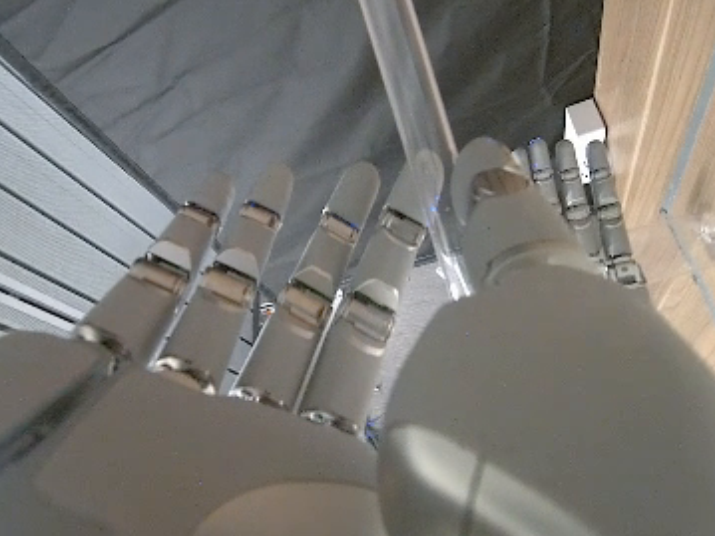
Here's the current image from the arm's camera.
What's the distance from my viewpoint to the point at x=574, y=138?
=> I'd estimate 83.7 centimeters.
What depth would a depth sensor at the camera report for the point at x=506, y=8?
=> That's 67.9 centimeters.
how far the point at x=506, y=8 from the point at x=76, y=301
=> Somewhere around 145.5 centimeters.
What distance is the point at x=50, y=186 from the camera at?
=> The point at x=50, y=186 sits about 138.1 centimeters away.
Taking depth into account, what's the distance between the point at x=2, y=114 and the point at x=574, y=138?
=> Best guess: 156.7 centimeters.
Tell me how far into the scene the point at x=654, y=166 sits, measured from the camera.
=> 66.5 centimeters.
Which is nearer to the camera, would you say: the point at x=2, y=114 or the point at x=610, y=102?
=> I'd say the point at x=610, y=102.
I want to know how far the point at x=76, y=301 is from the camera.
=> 141.1 centimeters from the camera.
